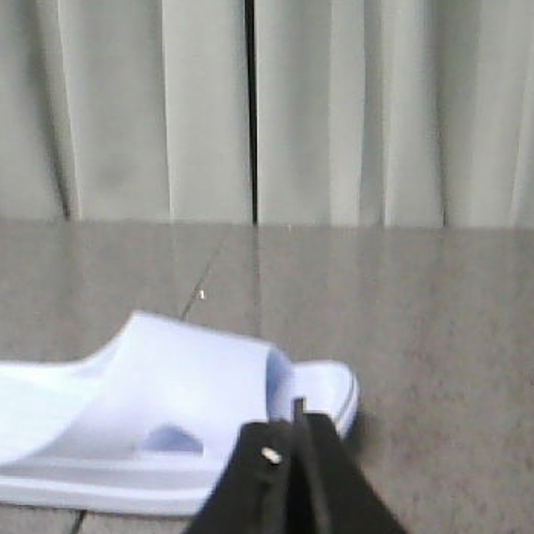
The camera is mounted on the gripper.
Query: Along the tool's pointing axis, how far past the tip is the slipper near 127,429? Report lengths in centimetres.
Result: Approximately 18.9 cm
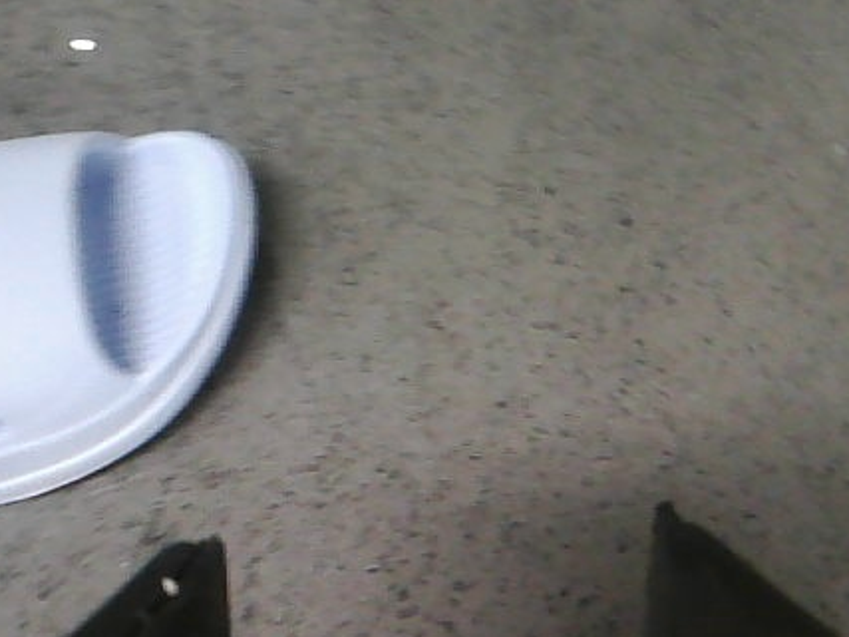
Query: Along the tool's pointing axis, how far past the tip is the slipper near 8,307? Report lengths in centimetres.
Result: Approximately 15.0 cm
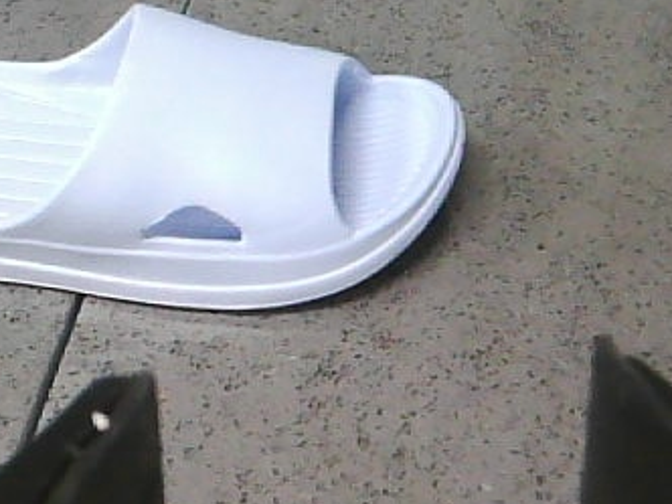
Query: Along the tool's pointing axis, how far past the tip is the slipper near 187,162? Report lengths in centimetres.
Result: Approximately 19.9 cm
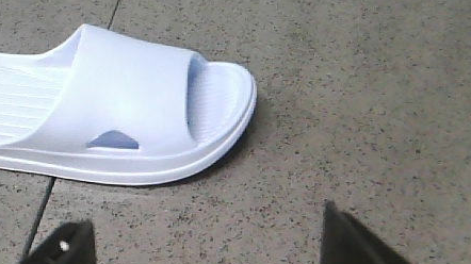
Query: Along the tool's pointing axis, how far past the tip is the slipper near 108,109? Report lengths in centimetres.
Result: Approximately 19.8 cm
